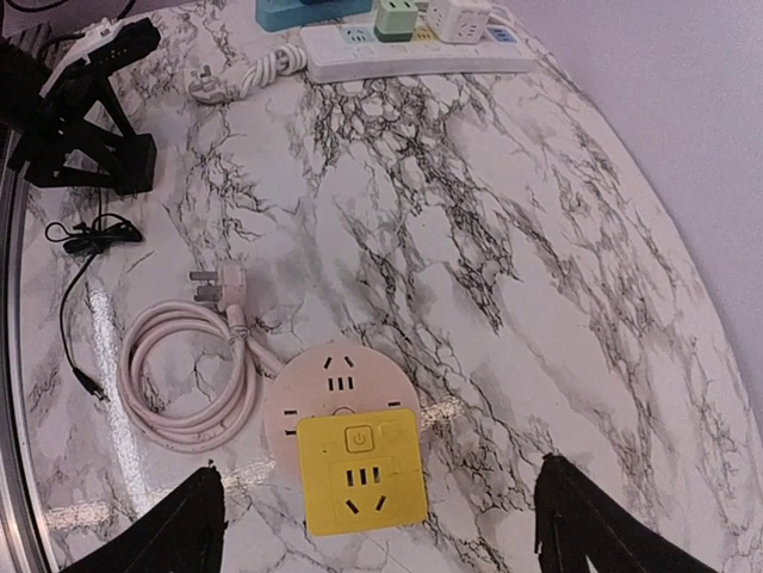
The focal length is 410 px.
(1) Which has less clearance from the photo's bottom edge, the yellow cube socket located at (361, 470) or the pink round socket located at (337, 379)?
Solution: The yellow cube socket.
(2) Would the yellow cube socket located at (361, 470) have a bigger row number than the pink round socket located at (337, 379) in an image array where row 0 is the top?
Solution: Yes.
